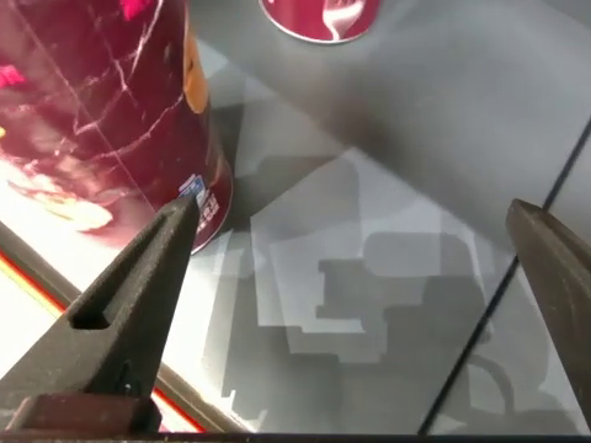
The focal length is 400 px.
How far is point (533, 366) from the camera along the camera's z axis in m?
0.168

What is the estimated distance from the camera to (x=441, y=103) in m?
0.216

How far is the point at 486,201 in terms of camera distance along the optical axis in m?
0.197

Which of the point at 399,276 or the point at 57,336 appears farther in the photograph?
the point at 399,276

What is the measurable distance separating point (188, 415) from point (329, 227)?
0.098 meters

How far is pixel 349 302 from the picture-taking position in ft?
0.579

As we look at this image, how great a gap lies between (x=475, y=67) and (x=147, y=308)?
0.727ft

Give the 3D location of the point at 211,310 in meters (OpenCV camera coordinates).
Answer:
(-0.035, 0.038, 0.173)

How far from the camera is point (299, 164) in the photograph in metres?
0.201

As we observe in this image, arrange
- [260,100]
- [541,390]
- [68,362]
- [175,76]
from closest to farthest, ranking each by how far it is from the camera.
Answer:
1. [68,362]
2. [175,76]
3. [541,390]
4. [260,100]

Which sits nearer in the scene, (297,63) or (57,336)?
(57,336)

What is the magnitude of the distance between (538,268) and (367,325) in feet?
0.285

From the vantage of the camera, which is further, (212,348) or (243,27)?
(243,27)

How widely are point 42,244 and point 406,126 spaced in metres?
0.179

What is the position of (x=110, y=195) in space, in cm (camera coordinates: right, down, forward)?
(-5.0, -0.7, 11.4)

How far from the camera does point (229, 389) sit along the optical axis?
162 millimetres

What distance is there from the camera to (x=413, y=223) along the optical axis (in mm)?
191

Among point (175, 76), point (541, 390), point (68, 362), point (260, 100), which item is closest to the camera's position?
point (68, 362)

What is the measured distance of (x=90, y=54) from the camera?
0.075 meters

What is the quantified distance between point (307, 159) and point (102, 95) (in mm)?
127

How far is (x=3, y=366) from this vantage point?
0.160 metres

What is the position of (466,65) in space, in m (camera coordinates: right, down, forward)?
(0.099, -0.091, 0.225)

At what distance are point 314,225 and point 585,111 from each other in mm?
172
